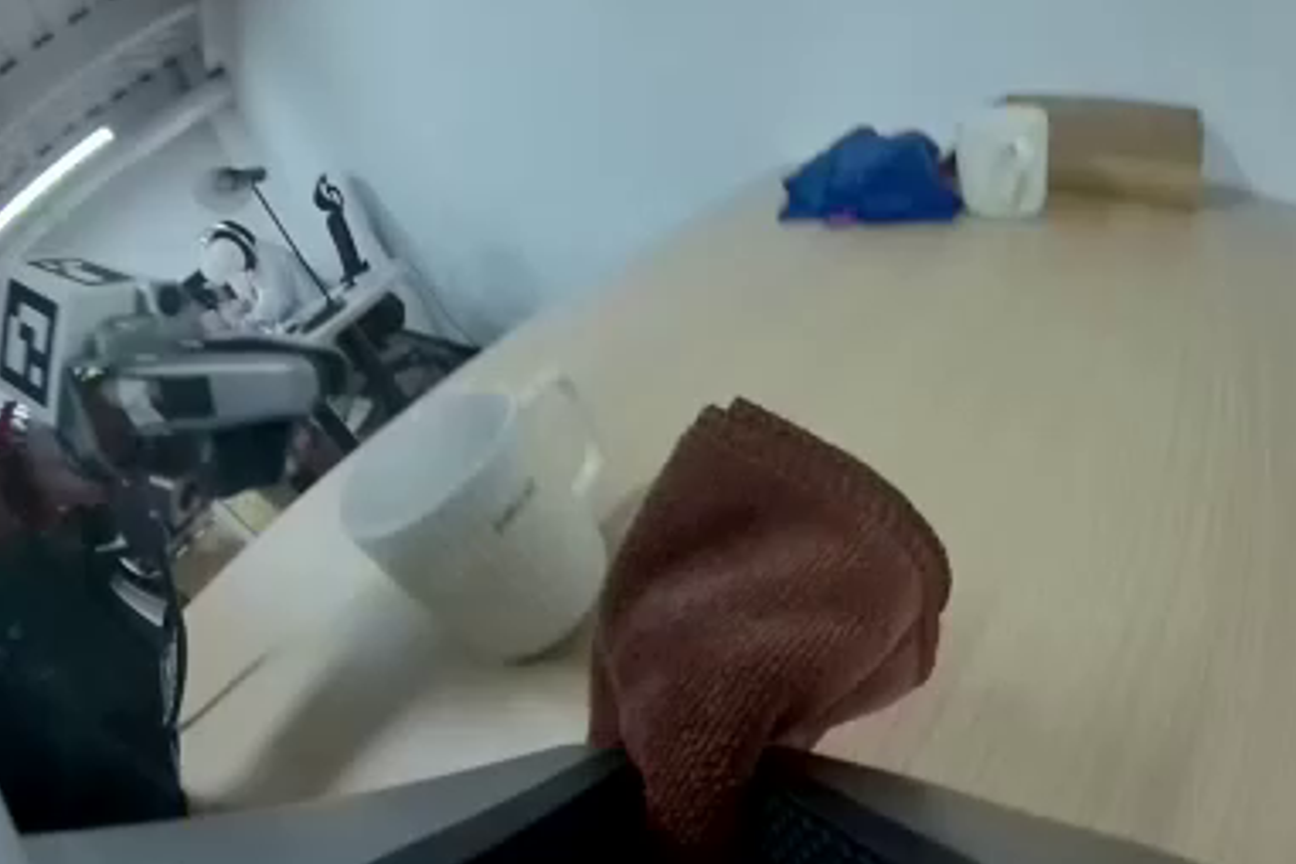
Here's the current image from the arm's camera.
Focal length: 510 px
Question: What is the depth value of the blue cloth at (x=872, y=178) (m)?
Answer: The depth is 0.45 m.

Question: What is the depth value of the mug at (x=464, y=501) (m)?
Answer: The depth is 0.18 m.

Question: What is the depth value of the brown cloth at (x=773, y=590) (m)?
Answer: The depth is 0.10 m.

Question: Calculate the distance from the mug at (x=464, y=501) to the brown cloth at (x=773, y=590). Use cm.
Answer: About 13 cm, straight-line.

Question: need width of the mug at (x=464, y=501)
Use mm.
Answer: roughly 96 mm

